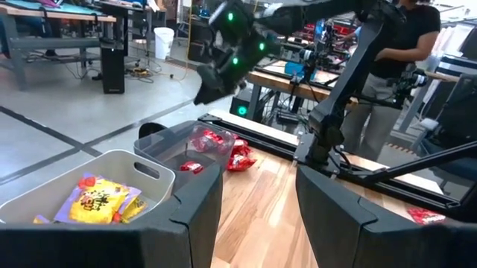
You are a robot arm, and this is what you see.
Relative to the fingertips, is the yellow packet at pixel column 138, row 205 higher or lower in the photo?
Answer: lower
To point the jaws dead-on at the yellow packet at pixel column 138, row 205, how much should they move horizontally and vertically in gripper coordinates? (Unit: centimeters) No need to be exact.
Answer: left by 18 cm and down by 20 cm
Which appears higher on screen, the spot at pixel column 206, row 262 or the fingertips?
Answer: the fingertips
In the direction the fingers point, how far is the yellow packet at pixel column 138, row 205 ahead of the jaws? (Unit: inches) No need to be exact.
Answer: 10 in
